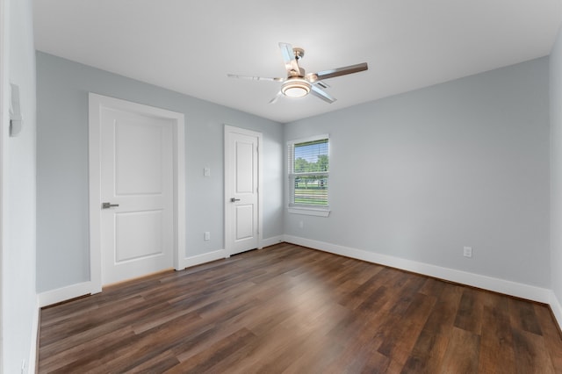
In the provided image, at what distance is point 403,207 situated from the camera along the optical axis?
3.29 m

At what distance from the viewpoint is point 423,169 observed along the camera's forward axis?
10.2ft

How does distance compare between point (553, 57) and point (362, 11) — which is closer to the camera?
point (362, 11)

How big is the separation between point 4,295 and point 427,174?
145 inches

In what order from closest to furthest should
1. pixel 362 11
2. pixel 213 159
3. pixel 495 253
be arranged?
pixel 362 11
pixel 495 253
pixel 213 159

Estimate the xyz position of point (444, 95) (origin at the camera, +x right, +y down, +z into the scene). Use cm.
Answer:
(207, -116, 294)

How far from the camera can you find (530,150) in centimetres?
242

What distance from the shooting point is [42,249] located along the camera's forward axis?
2.27m

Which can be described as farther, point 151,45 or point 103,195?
point 103,195

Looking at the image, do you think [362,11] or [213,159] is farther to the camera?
[213,159]

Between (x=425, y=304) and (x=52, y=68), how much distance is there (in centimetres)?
445

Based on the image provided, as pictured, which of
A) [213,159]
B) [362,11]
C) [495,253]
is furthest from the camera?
[213,159]

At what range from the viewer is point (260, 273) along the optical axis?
314 cm

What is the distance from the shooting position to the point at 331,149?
4121 millimetres

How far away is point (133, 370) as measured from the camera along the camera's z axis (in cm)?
152

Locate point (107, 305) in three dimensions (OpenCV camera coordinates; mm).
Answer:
(-1731, 1188, 2318)

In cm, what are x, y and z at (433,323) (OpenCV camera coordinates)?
(133, 119, 203)

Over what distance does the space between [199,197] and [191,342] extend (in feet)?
6.85

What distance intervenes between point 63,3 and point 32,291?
218cm

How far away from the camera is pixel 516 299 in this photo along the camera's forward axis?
7.98ft

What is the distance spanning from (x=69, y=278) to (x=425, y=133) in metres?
4.53

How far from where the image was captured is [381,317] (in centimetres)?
213

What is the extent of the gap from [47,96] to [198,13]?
182 cm
